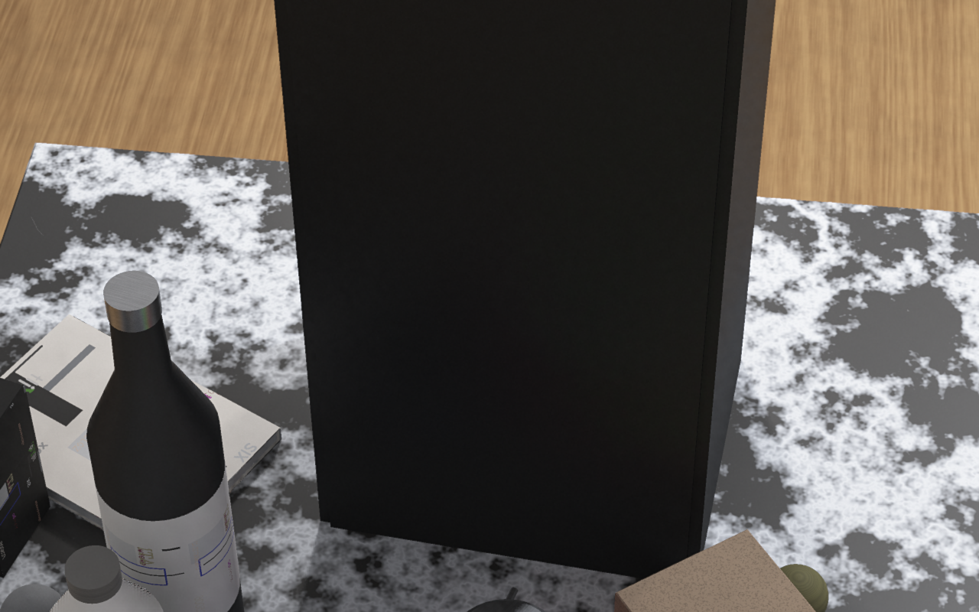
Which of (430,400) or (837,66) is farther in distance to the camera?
(837,66)

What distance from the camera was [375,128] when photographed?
137.6 cm

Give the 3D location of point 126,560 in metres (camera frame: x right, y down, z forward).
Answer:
(-0.212, 0.149, 1.493)

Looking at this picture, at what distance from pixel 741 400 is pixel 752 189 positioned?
0.656 ft

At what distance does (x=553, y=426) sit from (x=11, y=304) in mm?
458

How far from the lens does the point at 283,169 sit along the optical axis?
1871 mm

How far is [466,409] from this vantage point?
153.0 centimetres

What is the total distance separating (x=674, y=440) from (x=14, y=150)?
167.7 cm

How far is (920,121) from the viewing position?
3046 millimetres

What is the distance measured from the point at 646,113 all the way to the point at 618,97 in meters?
0.017

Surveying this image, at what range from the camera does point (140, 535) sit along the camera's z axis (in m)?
1.468

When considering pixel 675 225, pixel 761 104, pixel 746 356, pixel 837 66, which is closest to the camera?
pixel 675 225

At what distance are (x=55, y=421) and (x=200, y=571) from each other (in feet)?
0.773

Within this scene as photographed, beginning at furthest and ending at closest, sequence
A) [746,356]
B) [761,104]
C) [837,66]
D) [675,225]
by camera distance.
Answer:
[837,66] > [746,356] > [761,104] > [675,225]

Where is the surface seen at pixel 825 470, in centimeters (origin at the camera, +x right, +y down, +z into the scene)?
(22.0, 10.8, 167.2)

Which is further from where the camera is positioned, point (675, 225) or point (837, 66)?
point (837, 66)

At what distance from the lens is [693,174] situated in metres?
1.351

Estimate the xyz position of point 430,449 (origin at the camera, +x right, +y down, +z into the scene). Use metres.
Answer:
(-0.036, 0.088, 1.564)

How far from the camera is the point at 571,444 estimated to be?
1532 millimetres

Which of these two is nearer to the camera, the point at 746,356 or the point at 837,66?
the point at 746,356

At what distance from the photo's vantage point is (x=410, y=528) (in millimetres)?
1626

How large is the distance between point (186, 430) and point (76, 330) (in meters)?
0.341

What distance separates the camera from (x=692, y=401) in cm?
148.1
